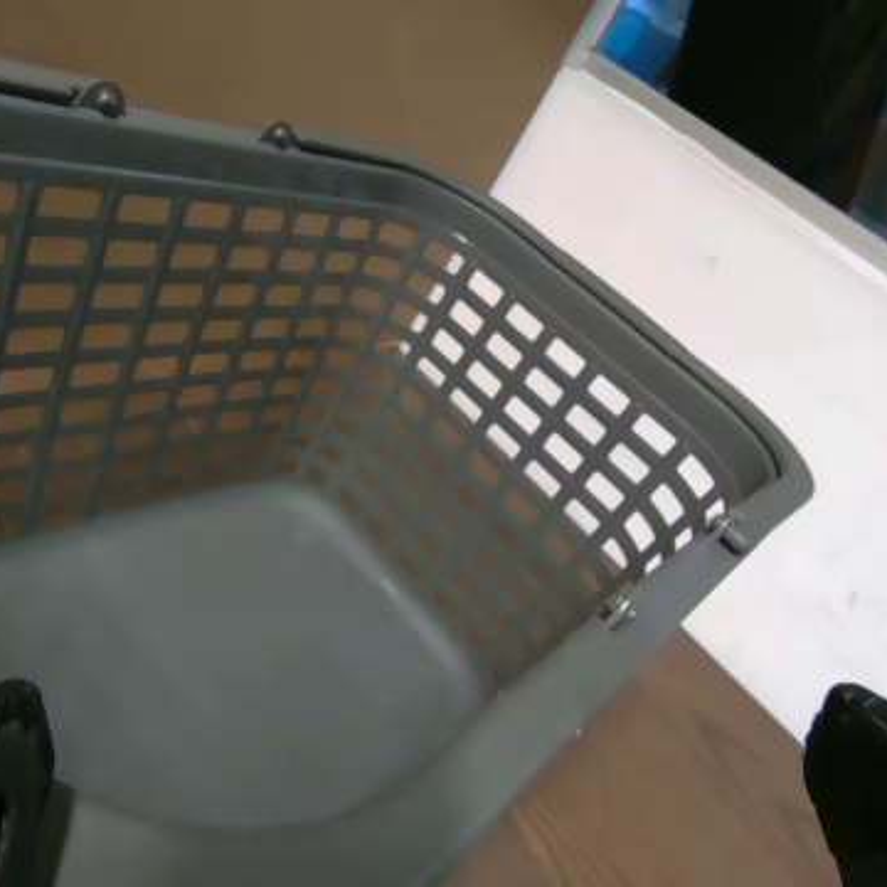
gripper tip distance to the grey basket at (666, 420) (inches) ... 14.9
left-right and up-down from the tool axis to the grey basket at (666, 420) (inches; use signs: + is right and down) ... 5.3, 4.4
